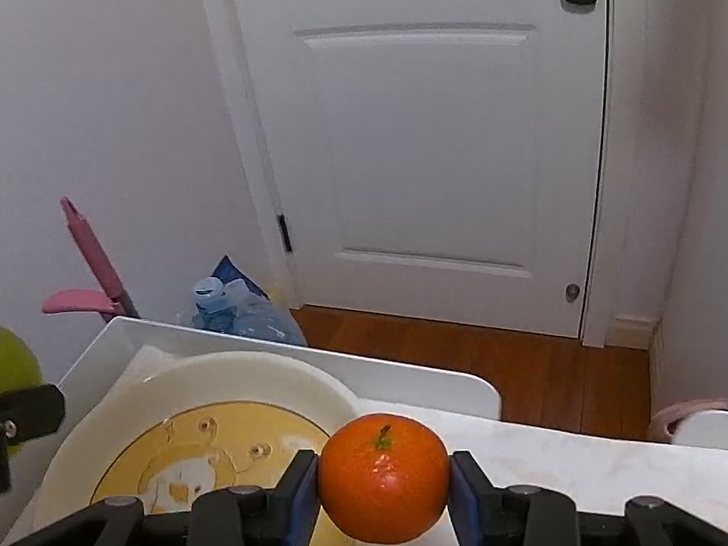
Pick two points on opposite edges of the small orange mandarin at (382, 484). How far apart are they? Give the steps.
Actual span ≈ 3.1 cm
Endpoints: (379, 544), (387, 414)
Span in pixels = √((387 - 379)² + (544 - 414)²) = 130 px
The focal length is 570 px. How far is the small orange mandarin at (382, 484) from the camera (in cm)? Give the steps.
Depth = focal length · actual span / span in pixels = 570 · 3.1 / 130 = 13.6 cm
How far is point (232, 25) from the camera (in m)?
1.061
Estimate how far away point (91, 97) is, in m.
0.823
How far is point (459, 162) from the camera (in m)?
1.152
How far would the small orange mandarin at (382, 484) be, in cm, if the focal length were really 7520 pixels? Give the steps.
Depth = focal length · actual span / span in pixels = 7520 · 3.1 / 130 = 179.3 cm
